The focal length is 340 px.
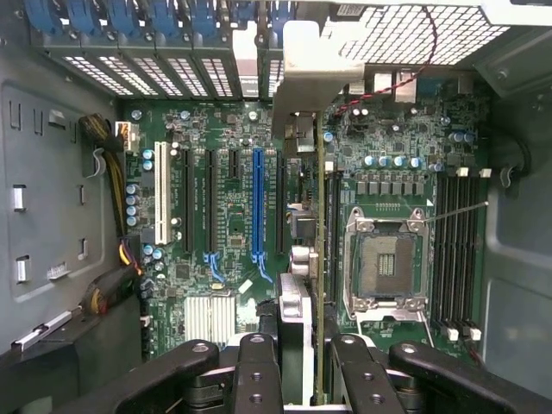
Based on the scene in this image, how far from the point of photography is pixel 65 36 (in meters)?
0.182

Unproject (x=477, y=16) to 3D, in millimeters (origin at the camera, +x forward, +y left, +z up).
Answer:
(185, -112, 108)

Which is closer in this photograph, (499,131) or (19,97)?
(19,97)

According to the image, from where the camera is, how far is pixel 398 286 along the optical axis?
30.6cm

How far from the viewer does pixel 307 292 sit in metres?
0.137

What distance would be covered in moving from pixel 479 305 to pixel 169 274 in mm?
285

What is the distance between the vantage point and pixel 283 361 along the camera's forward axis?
119 millimetres

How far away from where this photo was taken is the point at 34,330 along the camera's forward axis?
18.8cm

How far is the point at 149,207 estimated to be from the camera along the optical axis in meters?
0.297

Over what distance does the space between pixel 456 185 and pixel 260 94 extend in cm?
19.0

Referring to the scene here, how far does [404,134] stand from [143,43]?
0.221 m

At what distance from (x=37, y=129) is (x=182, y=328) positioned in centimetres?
19.5

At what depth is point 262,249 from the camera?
30.0 centimetres

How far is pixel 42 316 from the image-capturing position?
0.643ft

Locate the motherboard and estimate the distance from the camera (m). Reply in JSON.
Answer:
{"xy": [224, 197], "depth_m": 0.299}

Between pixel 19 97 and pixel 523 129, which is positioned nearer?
pixel 19 97

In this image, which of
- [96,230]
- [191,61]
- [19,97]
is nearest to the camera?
[19,97]

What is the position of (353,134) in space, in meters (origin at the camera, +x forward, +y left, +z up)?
(0.297, -0.068, 0.067)

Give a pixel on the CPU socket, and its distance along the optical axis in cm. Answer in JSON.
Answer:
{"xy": [384, 258], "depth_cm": 30.6}

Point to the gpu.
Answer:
(322, 258)
